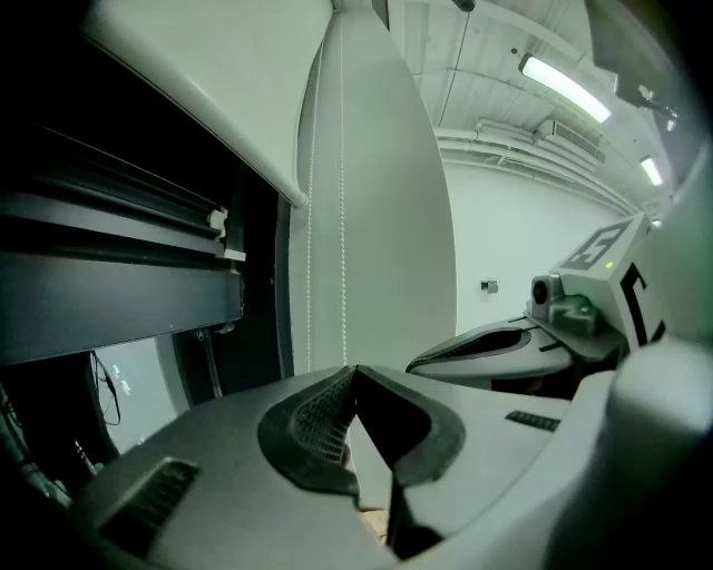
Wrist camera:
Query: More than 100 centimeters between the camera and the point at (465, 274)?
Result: Yes
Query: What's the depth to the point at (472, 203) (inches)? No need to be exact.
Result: The point at (472, 203) sits about 71 inches away.
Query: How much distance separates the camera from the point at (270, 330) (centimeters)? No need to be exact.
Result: That's 21 centimeters.
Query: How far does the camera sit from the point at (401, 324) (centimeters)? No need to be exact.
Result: The depth is 22 centimeters.
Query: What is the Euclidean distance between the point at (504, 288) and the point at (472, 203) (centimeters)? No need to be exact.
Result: Estimated: 116 centimeters.
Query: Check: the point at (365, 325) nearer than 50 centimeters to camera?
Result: Yes
